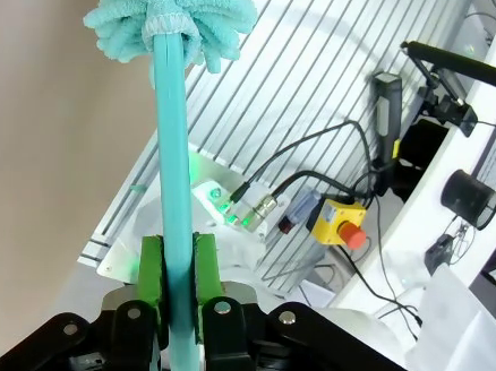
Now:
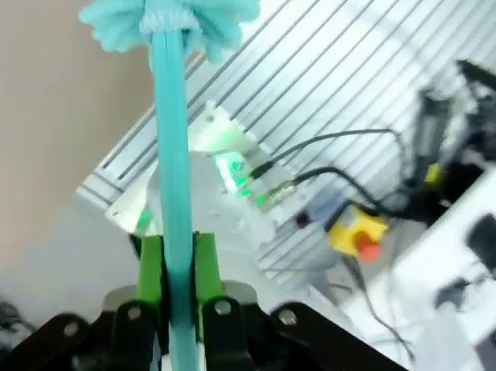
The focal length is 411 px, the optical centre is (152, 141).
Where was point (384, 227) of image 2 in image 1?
[363, 211]
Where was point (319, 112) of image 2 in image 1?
[280, 122]
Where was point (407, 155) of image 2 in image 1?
[368, 138]
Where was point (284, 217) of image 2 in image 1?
[269, 228]
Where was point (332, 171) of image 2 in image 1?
[303, 174]
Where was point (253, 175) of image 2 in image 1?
[233, 200]
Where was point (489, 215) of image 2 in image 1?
[460, 171]
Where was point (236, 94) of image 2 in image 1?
[199, 125]
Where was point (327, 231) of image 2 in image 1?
[311, 229]
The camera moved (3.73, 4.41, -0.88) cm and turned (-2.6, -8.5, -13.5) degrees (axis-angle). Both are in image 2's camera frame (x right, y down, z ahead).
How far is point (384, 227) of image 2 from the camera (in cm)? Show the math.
Match in image 1: (363, 211)
Lens distortion: too large to triangulate
Estimated depth ≈ 60.0 cm
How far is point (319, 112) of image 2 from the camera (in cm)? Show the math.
Match in image 1: (280, 122)
Lens distortion: too large to triangulate
Estimated depth ≈ 57.6 cm
